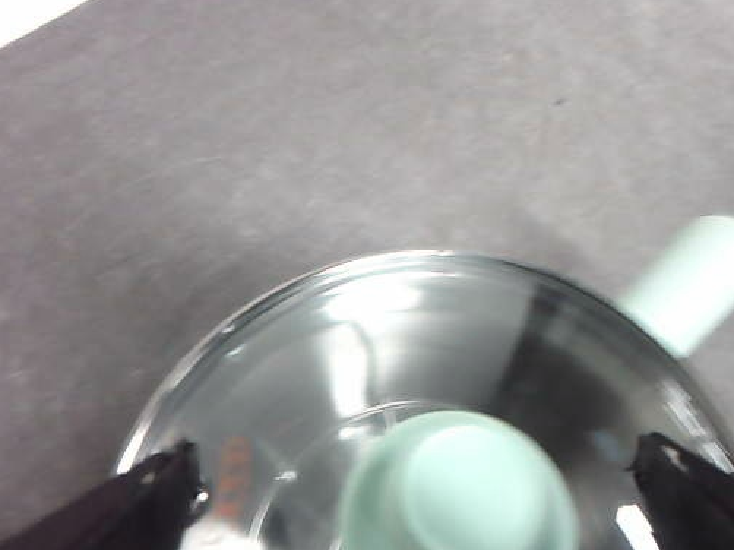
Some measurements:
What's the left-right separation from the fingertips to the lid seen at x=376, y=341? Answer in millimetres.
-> 14mm to the left
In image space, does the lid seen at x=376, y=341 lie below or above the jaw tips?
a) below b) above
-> b)
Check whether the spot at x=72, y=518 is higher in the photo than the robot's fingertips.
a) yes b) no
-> b)
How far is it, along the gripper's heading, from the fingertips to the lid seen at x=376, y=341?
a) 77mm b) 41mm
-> a)
